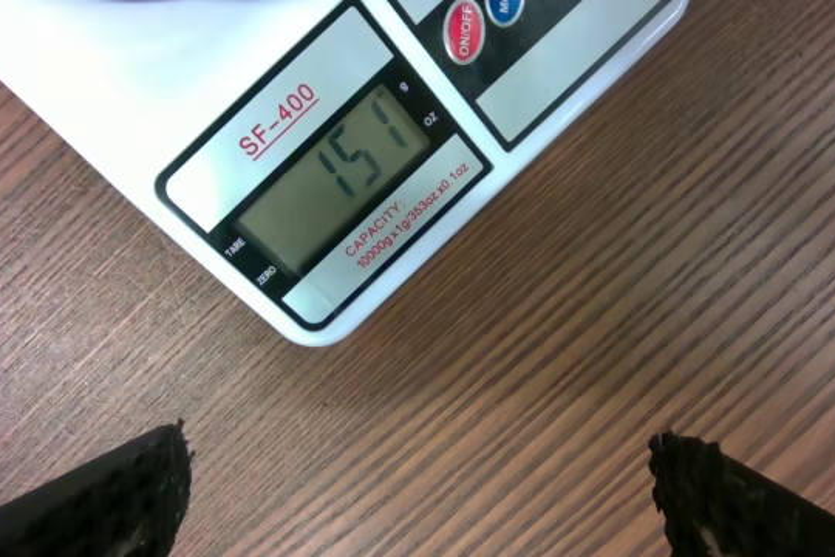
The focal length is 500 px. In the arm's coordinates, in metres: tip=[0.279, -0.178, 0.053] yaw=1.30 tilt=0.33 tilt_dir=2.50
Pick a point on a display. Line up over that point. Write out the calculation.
Display: pixel (365, 149)
Where the gripper would land: (405, 354)
Gap right in the picture ≈ -0.012 m
Gap up in the picture ≈ 0.061 m
Picture right, in the arm's axes = (cos(yaw), sin(yaw)) = (cos(1.30), sin(1.30)) = (0.267, 0.964)
Picture up, in the arm's axes = (-sin(yaw), cos(yaw)) = (-0.964, 0.267)
Move = gap right × picture right + gap up × picture up = -0.012 × (0.267, 0.964) + 0.061 × (-0.964, 0.267) = (-0.062, 0.005) m
Target = tip + move = (0.279, -0.178) + (-0.062, 0.005) = (0.217, -0.173) m
Distance to move = √((-0.062)² + 0.005²) = 0.062 m
Lined up already (within 0.02 m)? 0.062 ≥ 0.02, so no
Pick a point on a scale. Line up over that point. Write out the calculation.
Scale: pixel (311, 129)
Where the gripper would land: (405, 354)
Gap right in the picture ≈ -0.025 m
Gap up in the picture ≈ 0.066 m
Picture right, in the arm's axes = (cos(yaw), sin(yaw)) = (cos(1.30), sin(1.30)) = (0.267, 0.964)
Picture up, in the arm's axes = (-sin(yaw), cos(yaw)) = (-0.964, 0.267)
Move = gap right × picture right + gap up × picture up = -0.025 × (0.267, 0.964) + 0.066 × (-0.964, 0.267) = (-0.070, -0.006) m
Target = tip + move = (0.279, -0.178) + (-0.070, -0.006) = (0.209, -0.184) m
Distance to move = √((-0.070)² + (-0.006)²) = 0.070 m
Lined up already (within 0.02 m)? 0.070 ≥ 0.02, so no
